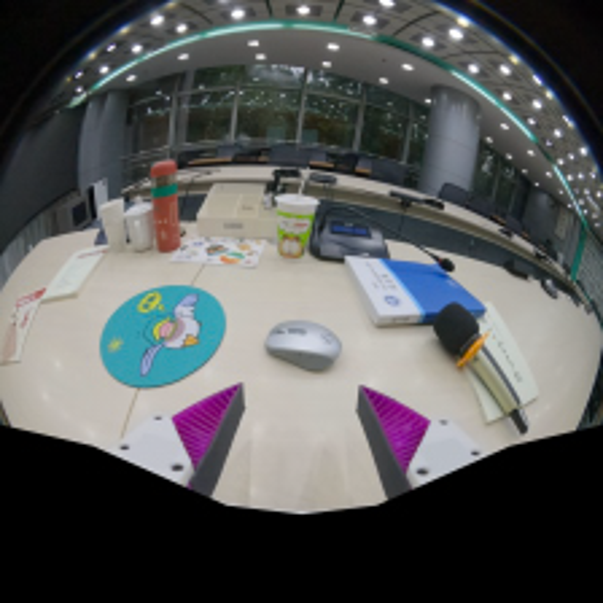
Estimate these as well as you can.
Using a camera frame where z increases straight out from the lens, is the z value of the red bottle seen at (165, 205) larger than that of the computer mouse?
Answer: Yes.
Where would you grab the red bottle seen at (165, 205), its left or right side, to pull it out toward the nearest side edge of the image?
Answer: Left.
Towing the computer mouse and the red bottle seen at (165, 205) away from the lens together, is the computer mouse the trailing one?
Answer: Yes.
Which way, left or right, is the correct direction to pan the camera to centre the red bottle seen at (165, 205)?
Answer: Left.
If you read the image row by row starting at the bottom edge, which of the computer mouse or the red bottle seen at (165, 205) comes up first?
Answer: The computer mouse.
